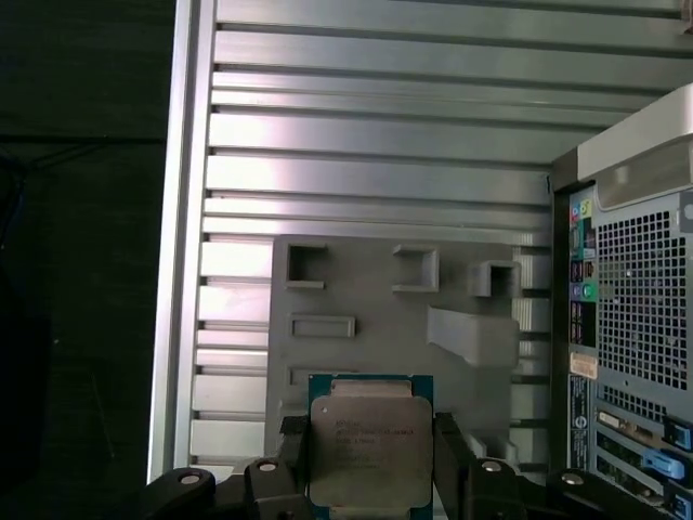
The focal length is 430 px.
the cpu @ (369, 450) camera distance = 0.5 feet
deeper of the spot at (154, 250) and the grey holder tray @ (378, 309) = the spot at (154, 250)
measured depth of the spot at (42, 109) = 4.1 feet
